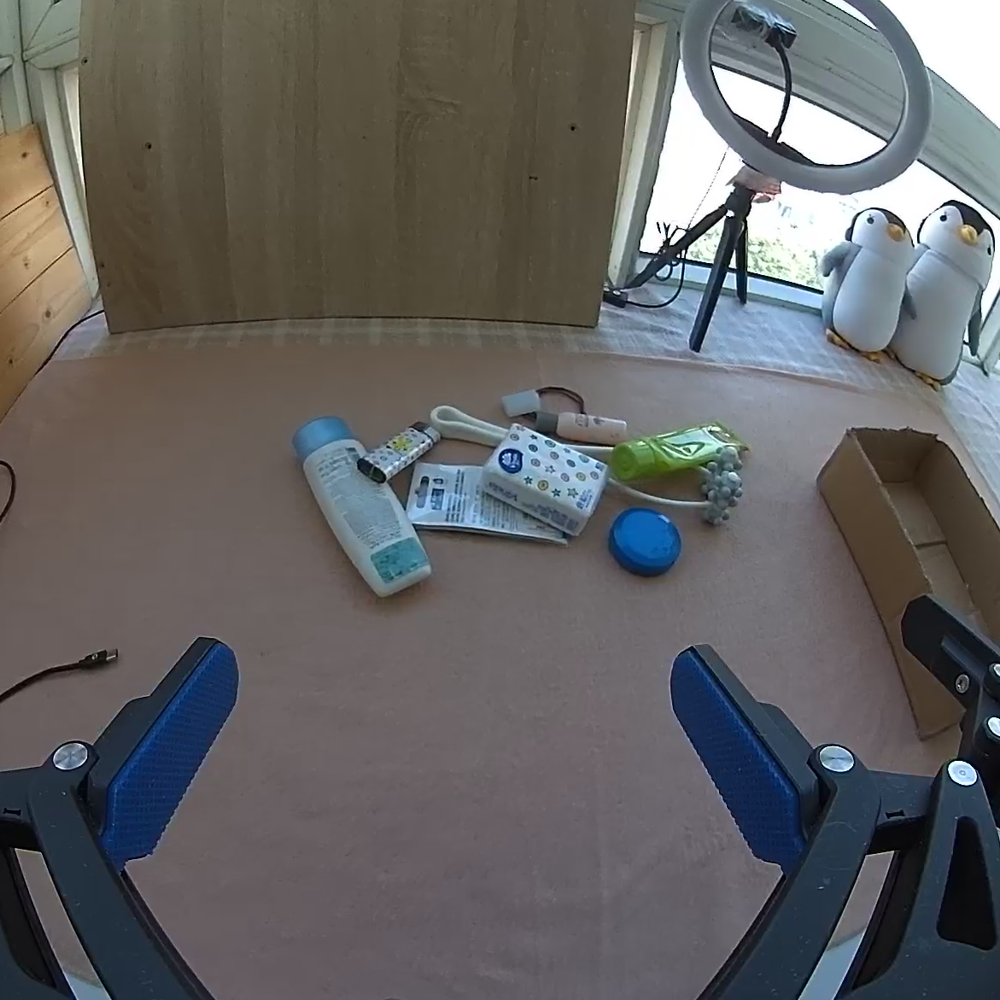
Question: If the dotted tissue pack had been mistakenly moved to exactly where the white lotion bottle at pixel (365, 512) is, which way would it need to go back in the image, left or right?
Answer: right

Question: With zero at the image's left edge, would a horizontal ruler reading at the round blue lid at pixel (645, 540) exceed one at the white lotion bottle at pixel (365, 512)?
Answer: yes

